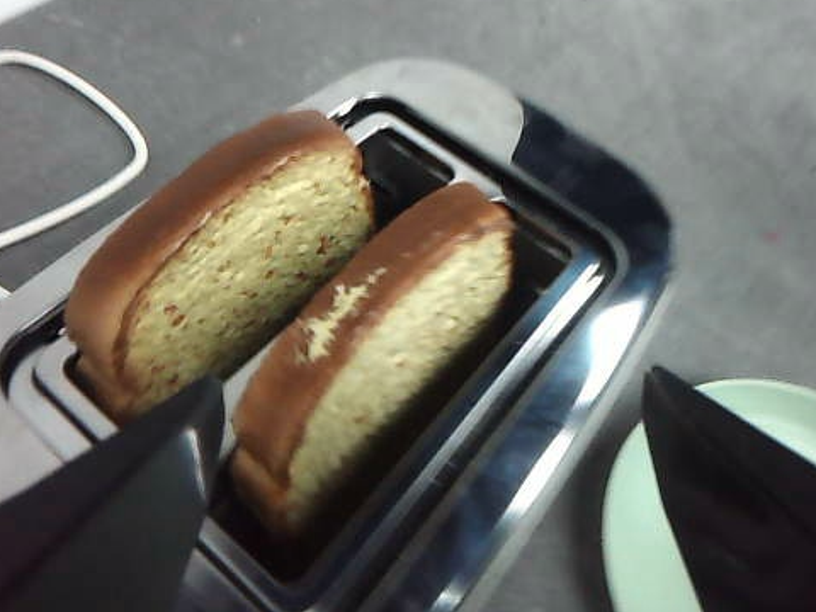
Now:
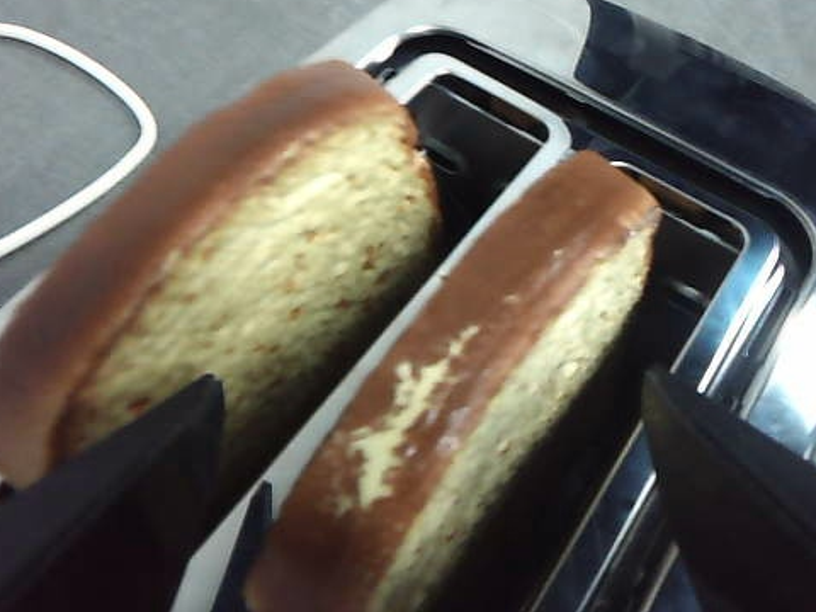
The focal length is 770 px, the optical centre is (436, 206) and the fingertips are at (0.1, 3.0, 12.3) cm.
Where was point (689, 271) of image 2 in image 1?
[543, 280]
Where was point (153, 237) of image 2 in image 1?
[197, 201]
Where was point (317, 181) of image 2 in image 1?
[295, 183]
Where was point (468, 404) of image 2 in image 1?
[376, 310]
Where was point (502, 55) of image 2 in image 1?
[428, 120]
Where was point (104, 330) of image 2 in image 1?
[163, 253]
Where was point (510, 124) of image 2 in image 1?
[429, 168]
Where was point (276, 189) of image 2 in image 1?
[270, 184]
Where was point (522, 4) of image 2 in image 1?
[449, 85]
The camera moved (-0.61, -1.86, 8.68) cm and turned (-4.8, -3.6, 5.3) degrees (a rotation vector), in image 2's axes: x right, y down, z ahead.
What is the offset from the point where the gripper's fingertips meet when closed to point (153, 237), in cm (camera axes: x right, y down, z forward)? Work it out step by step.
Same point in image 1: (197, 201)
Lens distortion: small
With the camera's turn undone = (197, 201) rotated by (4.8, 3.6, -5.3) degrees = (246, 157)
Shift in x = 246 - 153 = 93 px
Pixels from centre = 246 - 436 = -190 px
Depth = (focal length · move right - pixels from centre · move ahead) / shift = (770 · (-0.61) - (-190) · 8.68) / 93 = (-469.7 - (-1649.2)) / 93 = 1179.5 / 93 = 12.7 cm
Right of the camera = (x - centre x) · depth / focal length = (153 - 436) · 12.7 / 770 = -4.7 cm
Down from the camera = (y - centre y) · depth / focal length = (237 - 206) · 12.7 / 770 = 0.5 cm
Offset = (right, down, depth) - fingertips = (-4.7, 0.5, 12.7) - (0.1, 3.0, 12.3) = (-4.8, -2.5, 0.4) cm
Between the fingers? no
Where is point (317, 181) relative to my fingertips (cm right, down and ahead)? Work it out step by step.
Same point in image 1: (295, 183)
Lens distortion: small
With the camera's turn undone = (295, 183) rotated by (4.8, 3.6, -5.3) degrees = (339, 130)
Shift in y = 130 - 181 = -51 px
Pixels from centre = 130 - 206 = -76 px
Depth = (focal length · move down - pixels from centre · move ahead) / shift = (770 · (-1.86) - (-76) · 8.68) / (-51) = (-1432.2 - (-659.68)) / (-51) = -772.52 / (-51) = 15.1 cm
Right of the camera = (x - centre x) · depth / focal length = (317 - 436) · 15.1 / 770 = -2.3 cm
Down from the camera = (y - centre y) · depth / focal length = (181 - 206) · 15.1 / 770 = -0.5 cm
Offset = (right, down, depth) - fingertips = (-2.3, -0.5, 15.1) - (0.1, 3.0, 12.3) = (-2.4, -3.5, 2.8) cm
Between the fingers? no
